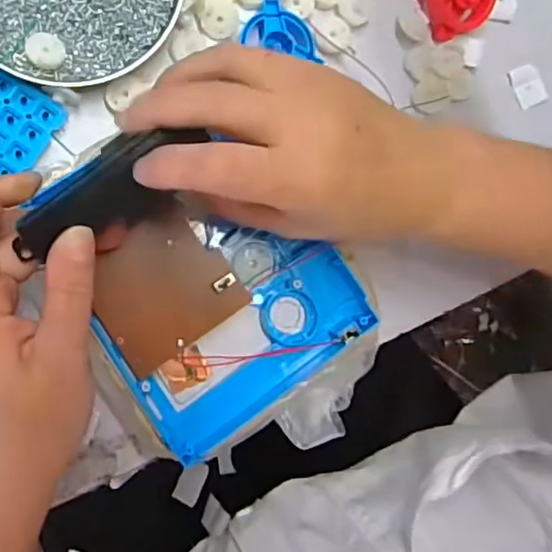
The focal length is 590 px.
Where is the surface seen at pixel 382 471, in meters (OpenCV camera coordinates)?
(0.058, 0.112, 0.391)

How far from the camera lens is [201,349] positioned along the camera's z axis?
1.092ft

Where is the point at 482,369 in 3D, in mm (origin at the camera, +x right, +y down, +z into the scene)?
(353, 153, 1173)

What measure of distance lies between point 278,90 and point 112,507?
322 millimetres

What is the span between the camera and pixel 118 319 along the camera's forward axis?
31.9 cm

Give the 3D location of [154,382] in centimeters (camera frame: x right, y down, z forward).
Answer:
(-6.9, 5.6, 32.5)

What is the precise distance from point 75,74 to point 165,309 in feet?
0.479

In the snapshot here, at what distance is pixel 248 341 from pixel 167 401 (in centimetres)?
5.5

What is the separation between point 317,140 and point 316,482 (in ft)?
0.770

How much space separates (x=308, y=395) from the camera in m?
0.358

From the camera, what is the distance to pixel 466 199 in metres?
0.287

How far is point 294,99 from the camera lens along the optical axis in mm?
239

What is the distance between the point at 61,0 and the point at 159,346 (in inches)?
8.26

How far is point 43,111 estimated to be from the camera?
1.037ft

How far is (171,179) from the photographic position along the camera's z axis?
0.222 meters

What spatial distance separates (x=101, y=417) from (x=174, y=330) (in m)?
0.079

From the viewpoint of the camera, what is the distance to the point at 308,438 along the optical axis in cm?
35.4

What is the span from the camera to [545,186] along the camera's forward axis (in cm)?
29.0
